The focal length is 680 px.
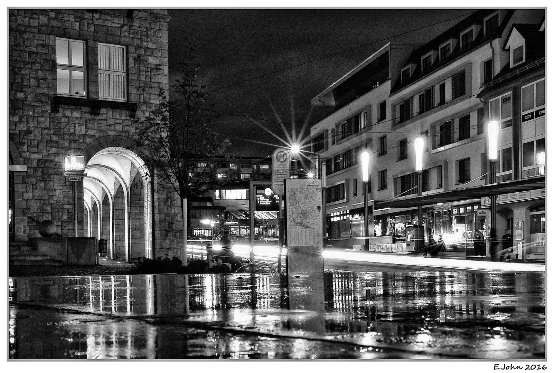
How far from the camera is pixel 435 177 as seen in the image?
45.2m

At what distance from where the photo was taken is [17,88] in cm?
2078

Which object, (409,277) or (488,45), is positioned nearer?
(409,277)

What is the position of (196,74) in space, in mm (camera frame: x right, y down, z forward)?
(-2241, -3117, 18766)

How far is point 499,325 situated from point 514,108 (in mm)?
31791

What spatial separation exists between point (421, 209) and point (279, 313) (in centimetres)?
3262

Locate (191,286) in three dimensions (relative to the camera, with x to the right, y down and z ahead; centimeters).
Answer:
(-138, 162, 1098)

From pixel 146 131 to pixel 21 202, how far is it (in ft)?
15.1

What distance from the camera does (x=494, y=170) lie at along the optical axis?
105ft

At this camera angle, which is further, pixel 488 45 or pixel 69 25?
pixel 488 45

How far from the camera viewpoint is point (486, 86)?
125ft

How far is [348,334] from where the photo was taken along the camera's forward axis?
16.9 ft

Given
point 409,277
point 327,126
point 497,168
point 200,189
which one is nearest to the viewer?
point 409,277

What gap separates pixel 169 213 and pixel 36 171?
14.4 feet

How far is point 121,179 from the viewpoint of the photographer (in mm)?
25922

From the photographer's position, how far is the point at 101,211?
34.2 metres

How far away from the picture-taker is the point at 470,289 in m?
9.61

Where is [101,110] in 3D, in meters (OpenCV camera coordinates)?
(-5.66, -2.47, 21.89)

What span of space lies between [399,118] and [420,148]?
1242cm

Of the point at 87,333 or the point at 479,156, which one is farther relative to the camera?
the point at 479,156

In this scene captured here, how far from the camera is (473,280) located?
38.7 feet

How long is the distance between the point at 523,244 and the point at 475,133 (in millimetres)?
15280

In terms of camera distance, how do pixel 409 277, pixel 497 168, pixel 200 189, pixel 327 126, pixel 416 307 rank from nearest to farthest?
1. pixel 416 307
2. pixel 409 277
3. pixel 200 189
4. pixel 497 168
5. pixel 327 126
